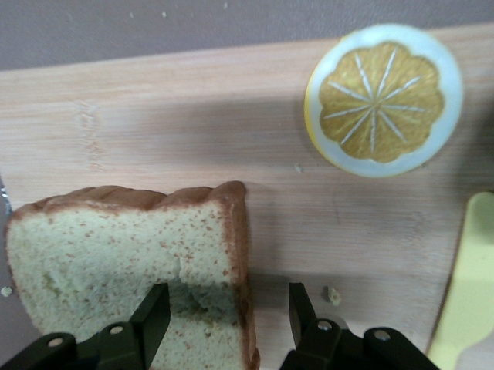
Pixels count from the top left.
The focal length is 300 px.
What is the Euclidean distance from the gripper fingertips to the cutting board at pixel (165, 123)? Tell me briefly.
97 millimeters in a straight line.
